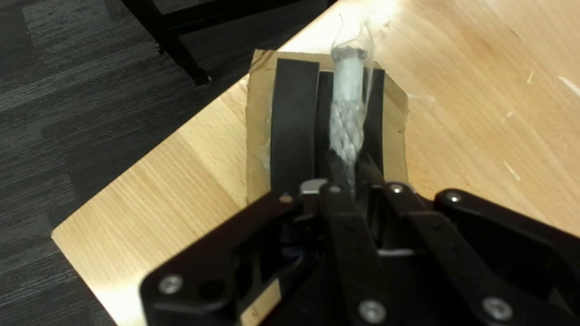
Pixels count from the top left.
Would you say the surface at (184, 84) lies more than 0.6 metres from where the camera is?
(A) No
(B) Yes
(B) Yes
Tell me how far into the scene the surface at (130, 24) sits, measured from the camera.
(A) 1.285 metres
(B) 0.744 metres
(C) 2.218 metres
(A) 1.285 metres
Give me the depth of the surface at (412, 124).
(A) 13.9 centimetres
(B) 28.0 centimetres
(B) 28.0 centimetres
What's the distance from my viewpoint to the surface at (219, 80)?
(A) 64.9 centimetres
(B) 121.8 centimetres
(B) 121.8 centimetres
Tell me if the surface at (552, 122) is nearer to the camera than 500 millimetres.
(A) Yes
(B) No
(A) Yes
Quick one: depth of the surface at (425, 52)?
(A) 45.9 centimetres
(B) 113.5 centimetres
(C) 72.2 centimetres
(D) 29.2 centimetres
(D) 29.2 centimetres
